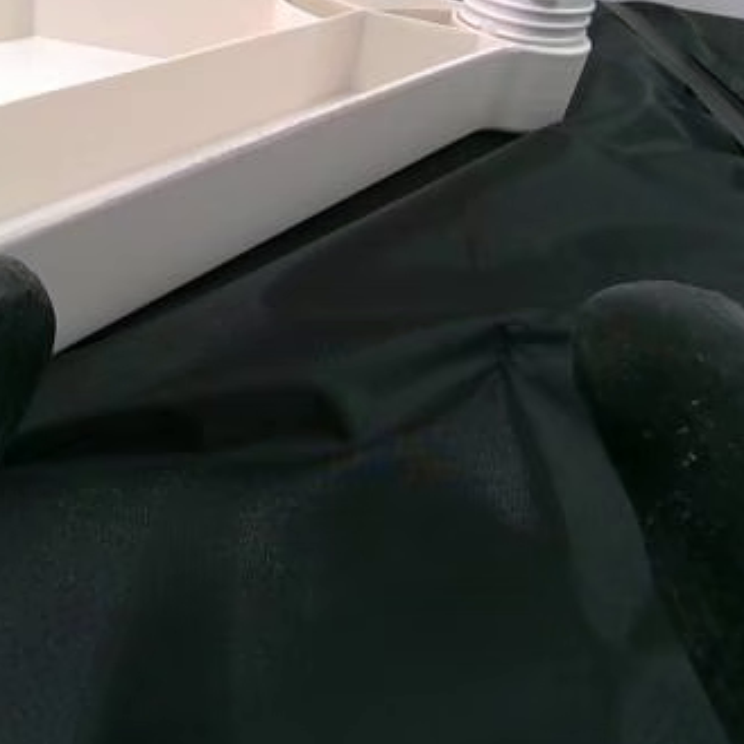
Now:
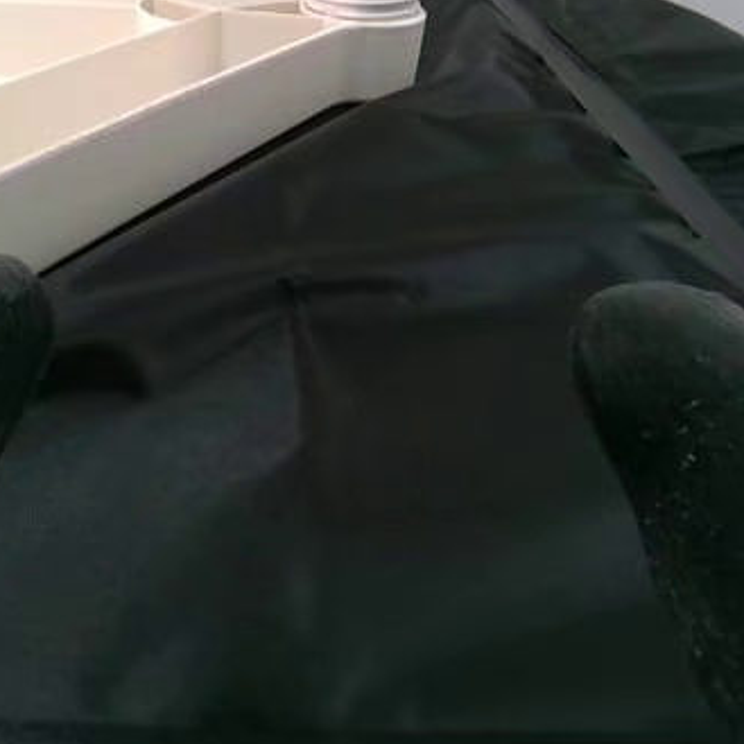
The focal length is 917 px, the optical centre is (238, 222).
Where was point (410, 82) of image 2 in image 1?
[561, 115]
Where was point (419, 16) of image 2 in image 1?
[584, 46]
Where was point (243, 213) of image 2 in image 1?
[414, 250]
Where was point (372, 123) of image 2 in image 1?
[536, 159]
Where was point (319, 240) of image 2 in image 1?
[503, 294]
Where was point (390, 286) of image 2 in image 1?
hidden
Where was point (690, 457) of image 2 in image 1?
on the gripper
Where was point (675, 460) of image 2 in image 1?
on the gripper
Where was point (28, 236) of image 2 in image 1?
[186, 248]
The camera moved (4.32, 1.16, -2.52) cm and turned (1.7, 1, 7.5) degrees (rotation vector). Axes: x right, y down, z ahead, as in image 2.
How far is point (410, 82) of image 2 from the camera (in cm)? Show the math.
In image 1: (561, 115)
Lens distortion: small
Without the rotation = (561, 115) rotated by (-1.7, -1, -7.5) degrees = (527, 103)
Shift in x = 527 − 410 = 117 px
Pixels from centre = 527 − 238 = 289 px
Depth = (focal length × move right − pixels from centre × move ahead) ÷ shift = (917 × 4.32 − 289 × (-2.52)) ÷ 117 = (3961.44 − (-728.28)) ÷ 117 = 4689.72 ÷ 117 = 40.1 cm
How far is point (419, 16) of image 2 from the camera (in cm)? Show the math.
In image 1: (584, 46)
Lens distortion: small
Without the rotation = (584, 46) rotated by (-1.7, -1, -7.5) degrees = (540, 33)
Shift in x = 540 − 419 = 121 px
Pixels from centre = 540 − 238 = 302 px
Depth = (focal length × move right − pixels from centre × move ahead) ÷ shift = (917 × 4.32 − 302 × (-2.52)) ÷ 121 = (3961.44 − (-761.04)) ÷ 121 = 4722.48 ÷ 121 = 39.0 cm
